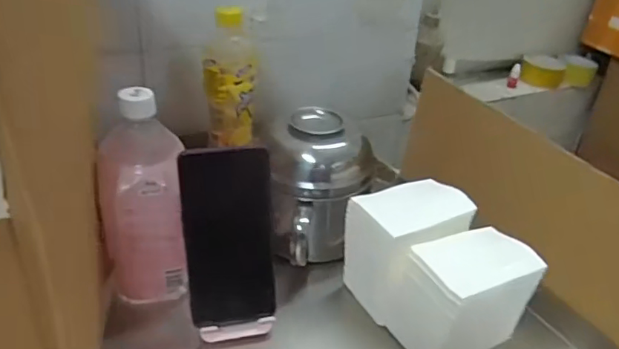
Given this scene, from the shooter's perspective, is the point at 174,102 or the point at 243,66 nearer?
the point at 243,66

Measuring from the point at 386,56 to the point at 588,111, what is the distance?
25.98 inches

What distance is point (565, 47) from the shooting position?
1.199 meters

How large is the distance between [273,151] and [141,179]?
150 mm

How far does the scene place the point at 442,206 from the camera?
0.504 meters

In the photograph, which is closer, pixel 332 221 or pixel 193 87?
pixel 332 221

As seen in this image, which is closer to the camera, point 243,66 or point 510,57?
point 243,66

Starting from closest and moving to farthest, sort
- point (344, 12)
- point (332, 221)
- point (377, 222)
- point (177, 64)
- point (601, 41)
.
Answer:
point (377, 222), point (332, 221), point (177, 64), point (344, 12), point (601, 41)

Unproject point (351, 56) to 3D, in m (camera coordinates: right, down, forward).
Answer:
(0.062, -0.175, 0.799)

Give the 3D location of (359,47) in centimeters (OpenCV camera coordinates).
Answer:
(7.5, -19.0, 80.4)

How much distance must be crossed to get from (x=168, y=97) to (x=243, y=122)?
4.29 inches

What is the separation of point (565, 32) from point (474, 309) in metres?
0.964

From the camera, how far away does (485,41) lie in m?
1.217

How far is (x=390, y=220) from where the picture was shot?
48.0 cm

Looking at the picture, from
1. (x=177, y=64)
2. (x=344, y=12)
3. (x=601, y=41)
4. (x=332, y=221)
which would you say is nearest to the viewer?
(x=332, y=221)

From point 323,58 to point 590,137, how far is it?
80.4 centimetres

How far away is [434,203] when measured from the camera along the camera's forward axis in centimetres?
50.7

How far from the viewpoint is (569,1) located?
1.156 m

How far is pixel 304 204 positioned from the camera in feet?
1.772

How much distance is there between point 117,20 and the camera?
645mm

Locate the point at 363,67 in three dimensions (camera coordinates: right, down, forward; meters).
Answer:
(0.081, -0.162, 0.811)

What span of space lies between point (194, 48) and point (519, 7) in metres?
0.799

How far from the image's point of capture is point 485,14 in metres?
1.193
